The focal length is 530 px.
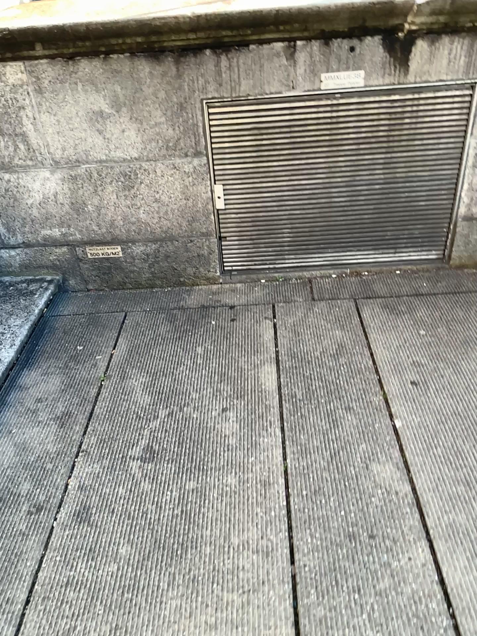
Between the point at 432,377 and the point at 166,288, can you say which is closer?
the point at 432,377

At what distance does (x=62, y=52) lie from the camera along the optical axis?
215 cm

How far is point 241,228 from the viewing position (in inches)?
104

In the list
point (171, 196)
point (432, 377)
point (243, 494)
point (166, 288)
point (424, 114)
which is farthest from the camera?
point (166, 288)

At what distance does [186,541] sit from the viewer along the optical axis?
1.59 meters

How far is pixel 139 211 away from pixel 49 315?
69 cm

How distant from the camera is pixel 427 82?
86.7 inches

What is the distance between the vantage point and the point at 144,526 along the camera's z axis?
164 cm

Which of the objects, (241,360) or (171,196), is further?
(171,196)

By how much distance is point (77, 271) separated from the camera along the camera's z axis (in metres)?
2.79

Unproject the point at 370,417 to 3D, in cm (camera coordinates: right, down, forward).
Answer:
(49, 39, 195)

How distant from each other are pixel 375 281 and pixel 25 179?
5.90ft

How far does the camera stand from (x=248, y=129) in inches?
92.2

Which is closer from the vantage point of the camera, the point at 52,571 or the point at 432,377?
the point at 52,571

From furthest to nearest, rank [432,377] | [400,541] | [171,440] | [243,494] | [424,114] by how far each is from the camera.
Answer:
1. [424,114]
2. [432,377]
3. [171,440]
4. [243,494]
5. [400,541]

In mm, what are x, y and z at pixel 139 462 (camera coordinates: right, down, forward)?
(-346, 532, 1851)

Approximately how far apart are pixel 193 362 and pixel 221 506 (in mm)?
755

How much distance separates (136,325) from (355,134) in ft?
4.44

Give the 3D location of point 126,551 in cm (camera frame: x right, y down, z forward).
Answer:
(-33, 72, 157)

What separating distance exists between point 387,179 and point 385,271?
1.63ft

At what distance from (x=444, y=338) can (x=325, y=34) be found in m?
1.36

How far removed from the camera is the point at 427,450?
1.80 m

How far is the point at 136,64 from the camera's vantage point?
220 cm
